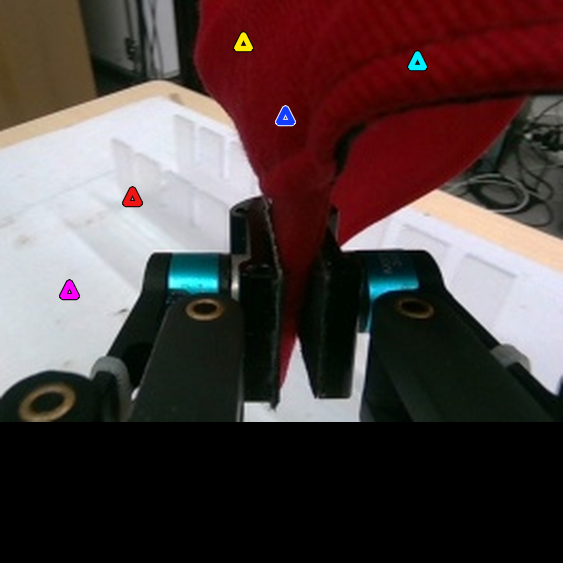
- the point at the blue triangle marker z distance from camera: 3.2in
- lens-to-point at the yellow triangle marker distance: 3.3in
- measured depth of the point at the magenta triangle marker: 12.6in
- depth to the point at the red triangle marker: 15.2in
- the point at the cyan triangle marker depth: 2.3in
